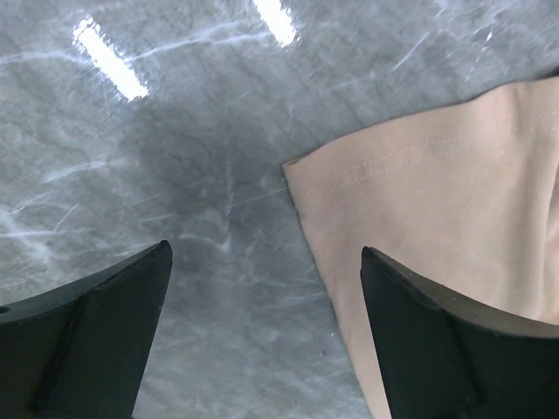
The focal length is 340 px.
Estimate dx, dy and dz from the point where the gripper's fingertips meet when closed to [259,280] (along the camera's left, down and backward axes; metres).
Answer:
(0.004, 0.018, -0.028)

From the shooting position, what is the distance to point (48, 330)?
72 mm

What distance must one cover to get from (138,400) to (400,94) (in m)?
0.219

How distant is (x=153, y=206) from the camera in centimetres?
15.4

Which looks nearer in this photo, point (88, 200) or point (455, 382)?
point (455, 382)

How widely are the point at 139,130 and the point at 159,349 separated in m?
0.120

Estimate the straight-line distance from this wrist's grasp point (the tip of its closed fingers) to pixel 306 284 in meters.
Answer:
0.044

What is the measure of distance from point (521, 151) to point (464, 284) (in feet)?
0.259

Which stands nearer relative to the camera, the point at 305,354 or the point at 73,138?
the point at 73,138

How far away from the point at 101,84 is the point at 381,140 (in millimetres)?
119

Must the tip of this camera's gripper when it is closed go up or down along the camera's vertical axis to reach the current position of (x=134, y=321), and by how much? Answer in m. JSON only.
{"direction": "down", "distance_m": 0.019}

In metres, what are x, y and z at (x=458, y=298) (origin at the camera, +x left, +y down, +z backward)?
(-0.047, 0.023, -0.089)

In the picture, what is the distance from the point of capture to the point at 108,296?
96 millimetres

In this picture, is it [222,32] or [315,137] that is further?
[315,137]

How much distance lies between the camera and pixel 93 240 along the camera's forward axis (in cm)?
15.6

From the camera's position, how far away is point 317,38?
135 millimetres

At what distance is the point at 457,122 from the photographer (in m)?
0.156

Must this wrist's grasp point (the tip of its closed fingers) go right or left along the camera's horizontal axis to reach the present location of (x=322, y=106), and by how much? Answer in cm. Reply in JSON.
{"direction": "right", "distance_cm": 2.5}

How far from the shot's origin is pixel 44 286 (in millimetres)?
163

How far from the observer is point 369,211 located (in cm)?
16.9

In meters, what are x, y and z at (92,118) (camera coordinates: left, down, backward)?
(0.074, -0.037, -0.135)

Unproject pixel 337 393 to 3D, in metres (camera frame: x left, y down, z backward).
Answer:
(-0.039, 0.118, -0.221)

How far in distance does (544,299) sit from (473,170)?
11.2 centimetres

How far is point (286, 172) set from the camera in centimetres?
15.5

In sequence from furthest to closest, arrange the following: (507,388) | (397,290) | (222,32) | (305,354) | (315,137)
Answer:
(305,354)
(315,137)
(222,32)
(397,290)
(507,388)

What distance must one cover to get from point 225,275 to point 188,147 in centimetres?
6.7

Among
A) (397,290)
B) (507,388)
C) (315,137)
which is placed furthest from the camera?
(315,137)
